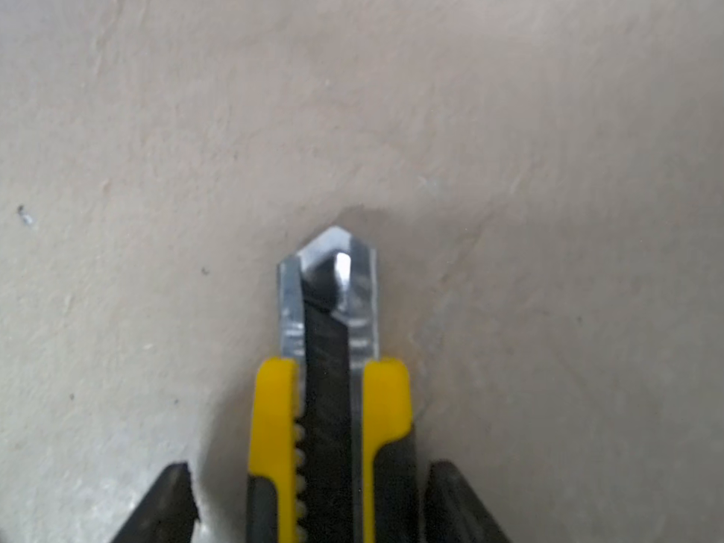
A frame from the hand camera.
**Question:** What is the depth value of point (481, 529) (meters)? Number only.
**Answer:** 0.083

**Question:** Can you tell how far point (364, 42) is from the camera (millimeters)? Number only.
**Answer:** 100

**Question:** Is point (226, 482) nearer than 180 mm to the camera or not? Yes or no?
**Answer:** yes

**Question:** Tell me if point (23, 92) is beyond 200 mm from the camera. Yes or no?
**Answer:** no

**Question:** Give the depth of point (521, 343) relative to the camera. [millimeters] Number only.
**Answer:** 103

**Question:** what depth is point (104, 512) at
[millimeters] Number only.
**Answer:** 107

